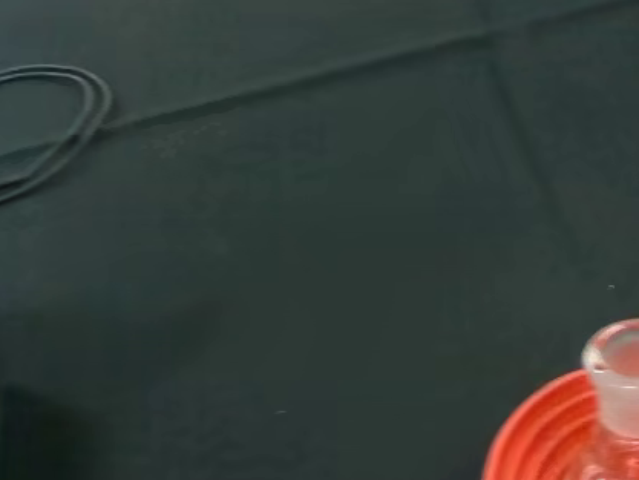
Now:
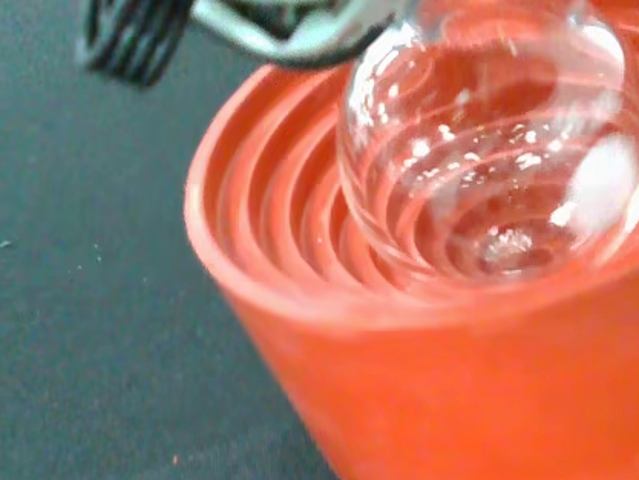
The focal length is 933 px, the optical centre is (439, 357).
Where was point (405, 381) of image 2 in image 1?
out of view
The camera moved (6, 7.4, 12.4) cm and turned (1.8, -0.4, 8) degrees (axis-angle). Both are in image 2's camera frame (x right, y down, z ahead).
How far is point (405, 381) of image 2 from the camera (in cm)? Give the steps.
Match in image 1: out of view, so can't triangulate
Estimated depth ≈ 11.9 cm
